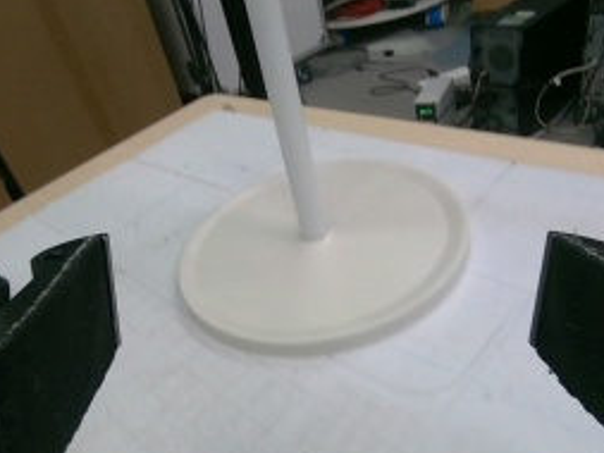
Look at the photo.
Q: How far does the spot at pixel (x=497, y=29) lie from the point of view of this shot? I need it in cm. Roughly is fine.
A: It's 156 centimeters away.
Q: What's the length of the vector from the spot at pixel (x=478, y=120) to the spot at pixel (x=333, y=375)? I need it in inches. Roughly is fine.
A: About 65 inches.
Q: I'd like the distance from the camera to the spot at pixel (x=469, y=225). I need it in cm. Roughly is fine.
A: Estimated at 36 centimeters.
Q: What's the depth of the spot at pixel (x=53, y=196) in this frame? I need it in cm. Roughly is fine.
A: Around 60 centimeters.
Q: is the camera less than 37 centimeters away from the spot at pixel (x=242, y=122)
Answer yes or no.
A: No
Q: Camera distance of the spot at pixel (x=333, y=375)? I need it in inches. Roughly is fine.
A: It's roughly 11 inches from the lens.
